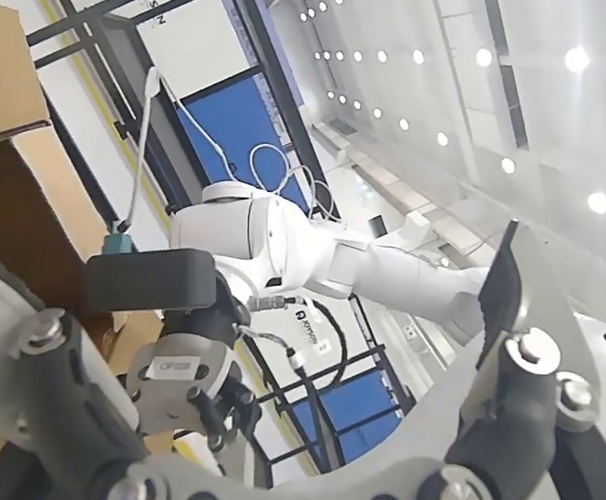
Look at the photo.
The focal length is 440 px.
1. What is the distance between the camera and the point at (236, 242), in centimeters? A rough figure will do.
38cm
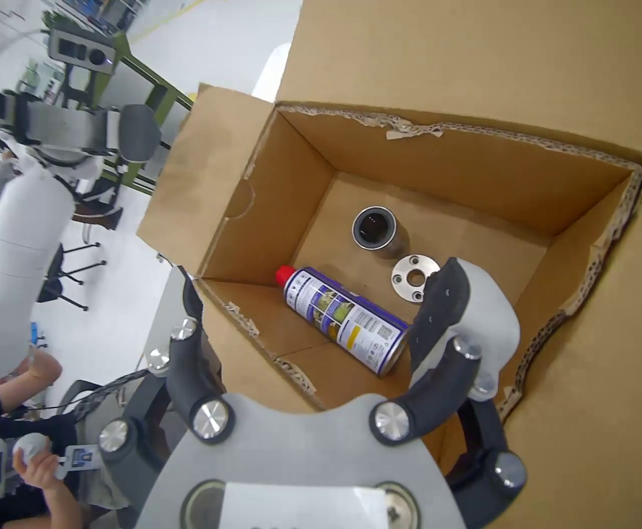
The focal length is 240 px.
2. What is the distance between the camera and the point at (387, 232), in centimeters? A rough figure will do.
26cm
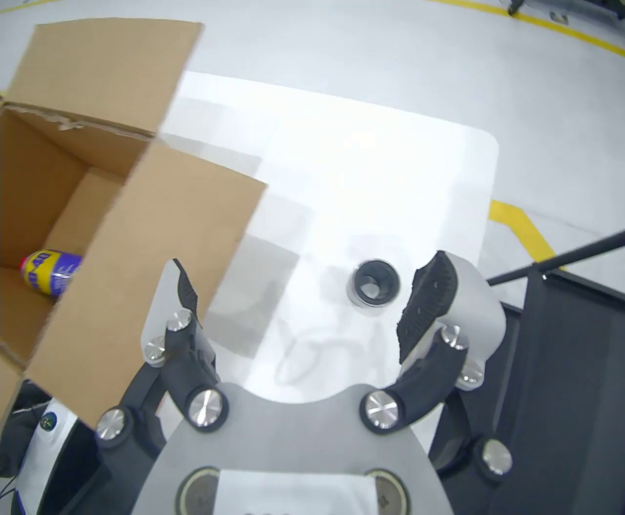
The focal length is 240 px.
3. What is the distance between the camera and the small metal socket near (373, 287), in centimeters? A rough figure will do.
27cm
